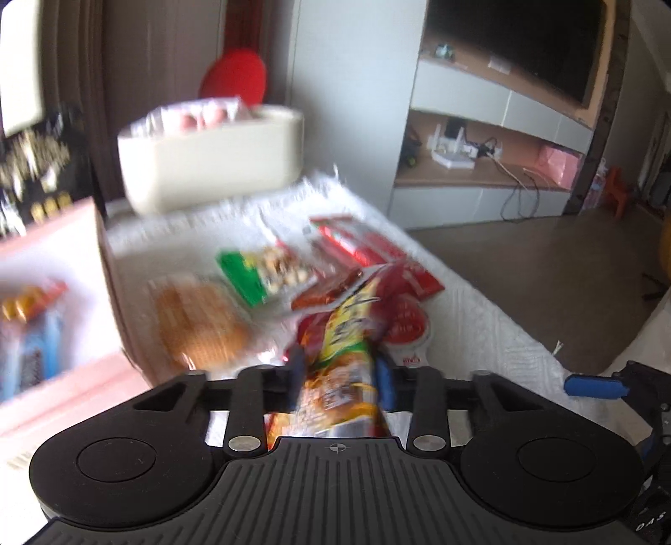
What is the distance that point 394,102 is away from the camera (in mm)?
969

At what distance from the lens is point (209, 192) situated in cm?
34.8

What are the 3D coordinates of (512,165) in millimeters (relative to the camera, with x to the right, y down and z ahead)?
(1170, -736, 1747)

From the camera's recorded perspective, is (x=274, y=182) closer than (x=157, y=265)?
No

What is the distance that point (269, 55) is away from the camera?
84.2 cm

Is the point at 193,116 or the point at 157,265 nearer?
the point at 157,265

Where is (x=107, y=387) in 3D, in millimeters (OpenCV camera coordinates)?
(-114, 55, 119)

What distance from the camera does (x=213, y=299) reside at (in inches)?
7.80

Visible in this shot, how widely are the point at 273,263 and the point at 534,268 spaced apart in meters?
1.514

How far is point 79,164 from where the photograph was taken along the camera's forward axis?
0.244 metres

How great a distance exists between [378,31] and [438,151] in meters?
0.863

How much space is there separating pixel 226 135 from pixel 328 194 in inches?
6.11

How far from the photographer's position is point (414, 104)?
1011mm

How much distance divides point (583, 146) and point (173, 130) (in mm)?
2457

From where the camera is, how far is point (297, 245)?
1.031ft

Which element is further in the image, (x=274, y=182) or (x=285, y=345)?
(x=274, y=182)

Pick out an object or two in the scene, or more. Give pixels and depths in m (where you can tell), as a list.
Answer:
- pink open box (54,268)
- red-and-yellow snack packet (348,361)
- green nut pack (260,273): 0.237 m

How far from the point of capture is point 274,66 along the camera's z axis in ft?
2.732
